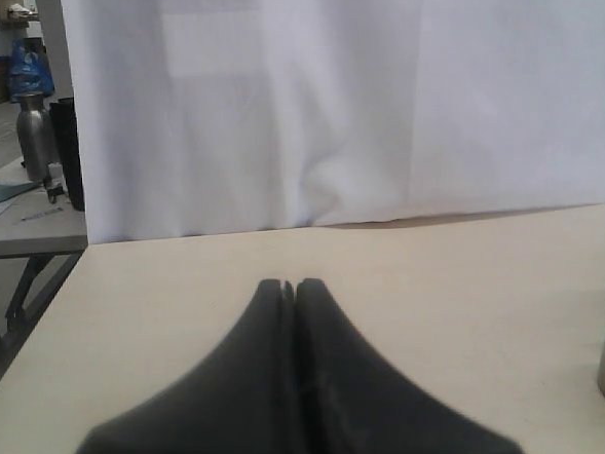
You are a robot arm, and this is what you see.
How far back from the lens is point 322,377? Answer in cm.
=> That's 7.6 centimetres.
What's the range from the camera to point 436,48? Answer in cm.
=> It's about 56.5 centimetres away.
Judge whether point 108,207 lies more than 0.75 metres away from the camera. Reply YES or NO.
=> NO
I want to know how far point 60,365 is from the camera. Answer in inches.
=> It's about 16.1 inches away.
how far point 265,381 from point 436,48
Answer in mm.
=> That's roughly 562 millimetres.
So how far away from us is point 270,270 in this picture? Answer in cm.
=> Its depth is about 54.2 centimetres.
